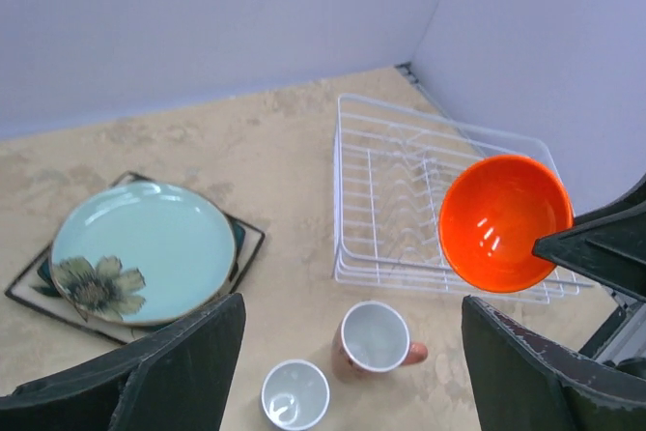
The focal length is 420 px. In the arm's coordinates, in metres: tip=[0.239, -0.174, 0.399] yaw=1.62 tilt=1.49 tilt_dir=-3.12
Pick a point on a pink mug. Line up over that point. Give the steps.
Pink mug: at (374, 348)
Spot straight below the gripper: below the picture
Offset right in the picture ~ 0.127 m
Offset up in the picture ~ 0.133 m
Picture right, in the arm's axes = (cos(yaw), sin(yaw)) = (cos(1.62), sin(1.62)) = (-0.049, 0.999)
Picture up, in the arm's axes = (-sin(yaw), cos(yaw)) = (-0.999, -0.049)
Move = offset right * picture right + offset up * picture up = 0.127 * (-0.049, 0.999) + 0.133 * (-0.999, -0.049) = (-0.139, 0.120) m
Goal = tip + move = (0.239, -0.174) + (-0.139, 0.120) = (0.100, -0.054) m
Distance to move = sqrt((-0.139)**2 + 0.120**2) = 0.184 m
Lined up before the move (within 0.02 m)? 0.184 >= 0.02, so no
